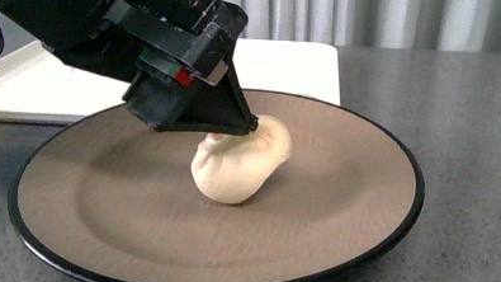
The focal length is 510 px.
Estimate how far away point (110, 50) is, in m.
0.230
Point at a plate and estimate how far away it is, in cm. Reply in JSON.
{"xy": [107, 202], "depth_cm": 28.7}
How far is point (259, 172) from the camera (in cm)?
27.5
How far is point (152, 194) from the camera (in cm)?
30.2
